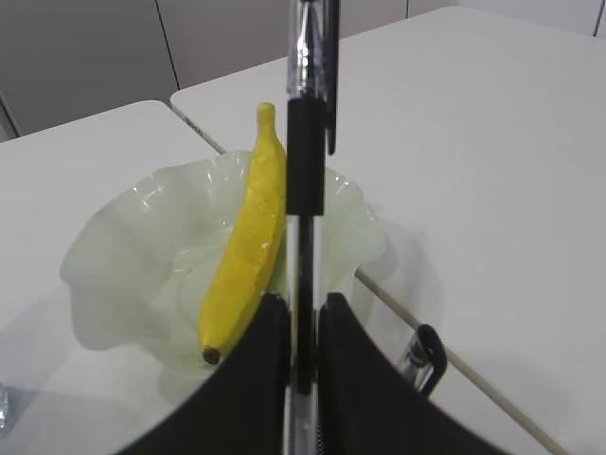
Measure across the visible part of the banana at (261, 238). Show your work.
Real span ~ 3.9 cm
Opposite edges: (233, 231), (280, 244)
Span in the image = sqrt((280 - 233)**2 + (244 - 231)**2) = 49 px
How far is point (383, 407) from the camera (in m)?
0.070
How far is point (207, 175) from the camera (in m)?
0.424
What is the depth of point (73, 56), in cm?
112.4
